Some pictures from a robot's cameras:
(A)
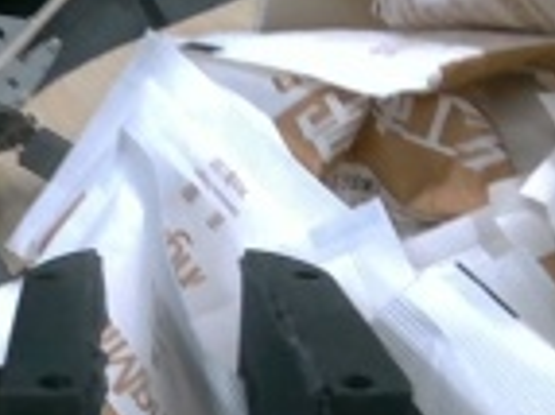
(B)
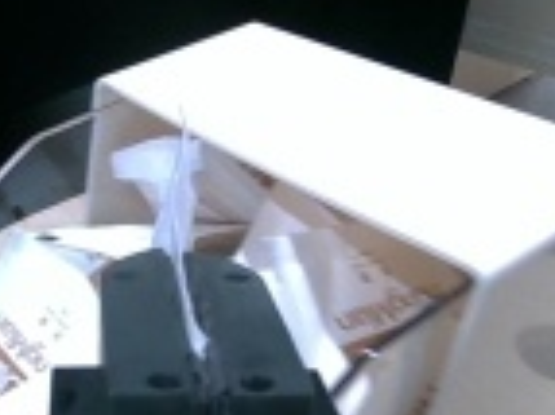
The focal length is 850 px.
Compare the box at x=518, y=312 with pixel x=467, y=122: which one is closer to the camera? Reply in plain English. Closer: the box at x=518, y=312
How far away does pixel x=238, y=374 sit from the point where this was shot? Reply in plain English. Depth: 0.084 m.
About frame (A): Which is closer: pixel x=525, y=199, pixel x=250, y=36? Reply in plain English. Going with pixel x=525, y=199.
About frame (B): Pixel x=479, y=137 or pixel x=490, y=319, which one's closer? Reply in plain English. pixel x=490, y=319
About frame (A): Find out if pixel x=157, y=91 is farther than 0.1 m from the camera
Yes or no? yes
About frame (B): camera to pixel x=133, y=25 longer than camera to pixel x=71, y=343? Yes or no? yes
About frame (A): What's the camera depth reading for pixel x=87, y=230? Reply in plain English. 0.147 m, roughly.
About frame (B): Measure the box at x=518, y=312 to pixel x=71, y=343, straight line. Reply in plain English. Somewhere around 0.111 m.
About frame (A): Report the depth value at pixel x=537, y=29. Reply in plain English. Roughly 0.150 m from the viewpoint.
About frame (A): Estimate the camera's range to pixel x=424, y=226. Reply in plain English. 0.134 m from the camera.
